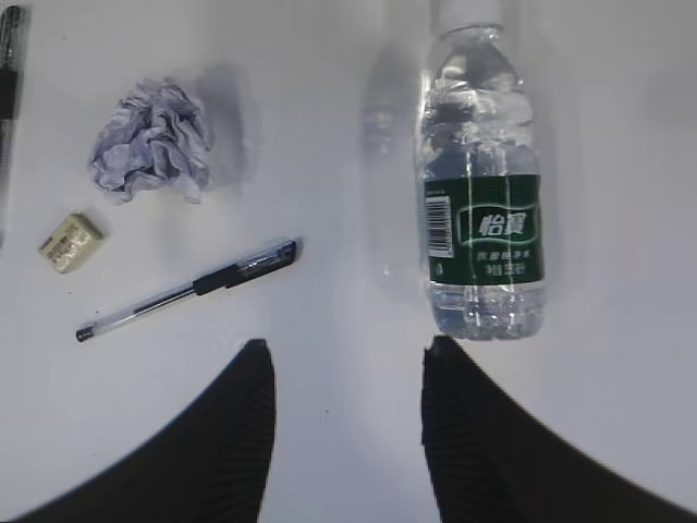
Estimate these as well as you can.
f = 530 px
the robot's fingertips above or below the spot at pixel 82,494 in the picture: above
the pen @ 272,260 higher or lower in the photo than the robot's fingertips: higher
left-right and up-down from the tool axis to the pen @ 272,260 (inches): 1.6 left, then 2.9 down
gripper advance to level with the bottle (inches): 6.2
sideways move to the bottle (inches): 2.6 right
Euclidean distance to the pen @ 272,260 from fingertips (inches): 8.3
